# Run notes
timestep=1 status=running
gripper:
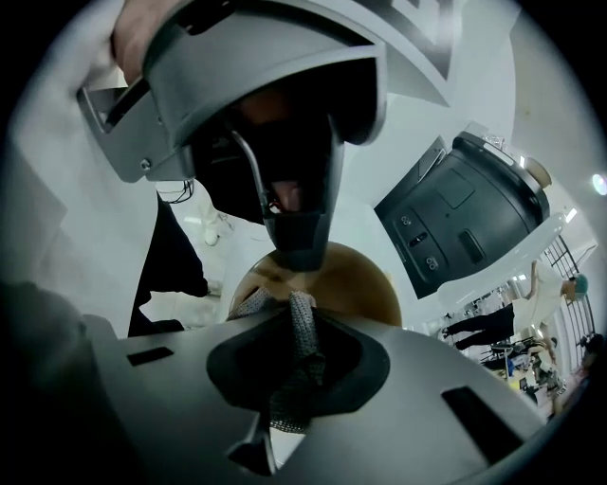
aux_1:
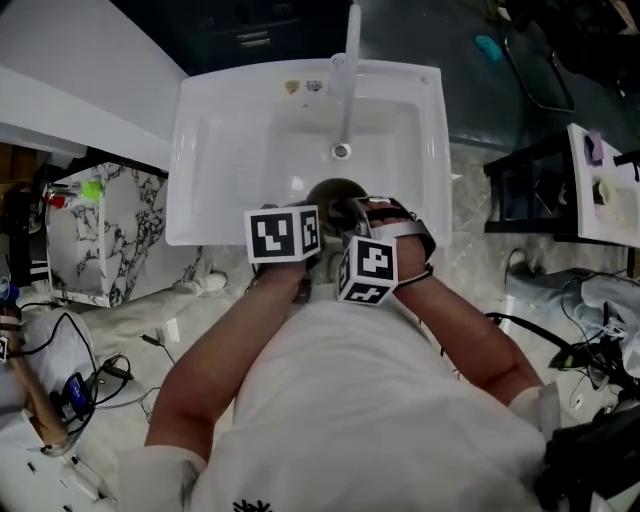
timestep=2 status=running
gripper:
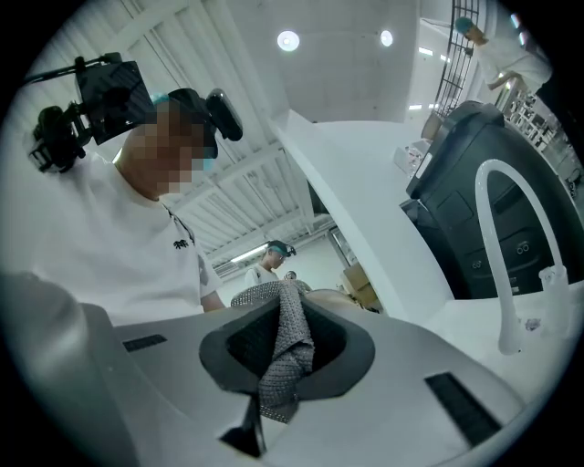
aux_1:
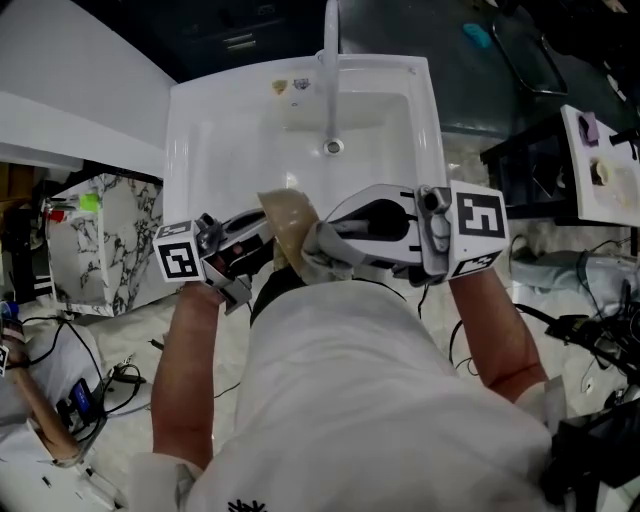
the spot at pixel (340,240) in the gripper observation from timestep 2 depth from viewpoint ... 2460mm.
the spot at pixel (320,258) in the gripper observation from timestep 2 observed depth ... 3506mm.
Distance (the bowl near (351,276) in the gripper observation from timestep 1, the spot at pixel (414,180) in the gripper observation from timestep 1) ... 1046mm.
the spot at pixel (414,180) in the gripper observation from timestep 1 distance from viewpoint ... 767mm.
